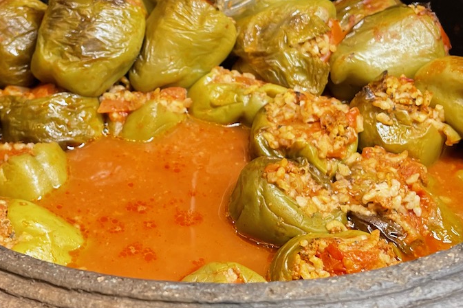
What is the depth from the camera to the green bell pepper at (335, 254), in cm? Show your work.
Opposite edges: (271, 263), (398, 253)
Actual size across the line of sight ≈ 6.9 cm
Size in the image = √((398 − 271)² + (263 − 253)²) = 127 px
Focal length ≈ 800 px
Depth = focal length × actual size / size in the image = 800 × 6.9 / 127 = 43.5 cm
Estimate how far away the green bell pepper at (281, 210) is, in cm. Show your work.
Opposite edges: (229, 212), (345, 212)
Actual size across the line of sight ≈ 7.0 cm
Size in the image = 345 − 229 = 116 px
Depth = focal length × actual size / size in the image = 800 × 7.0 / 116 = 48.3 cm
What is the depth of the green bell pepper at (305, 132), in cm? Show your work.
Opposite edges: (253, 118), (357, 149)
Actual size across the line of sight ≈ 7.2 cm
Size in the image = √((357 − 253)² + (149 − 118)²) = 109 px
Depth = focal length × actual size / size in the image = 800 × 7.2 / 109 = 52.8 cm
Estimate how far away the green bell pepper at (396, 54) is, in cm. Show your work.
Opposite edges: (329, 79), (448, 38)
Actual size across the line of sight ≈ 8.9 cm
Size in the image = √((448 − 329)² + (79 − 38)²) = 126 px
Depth = focal length × actual size / size in the image = 800 × 8.9 / 126 = 56.5 cm
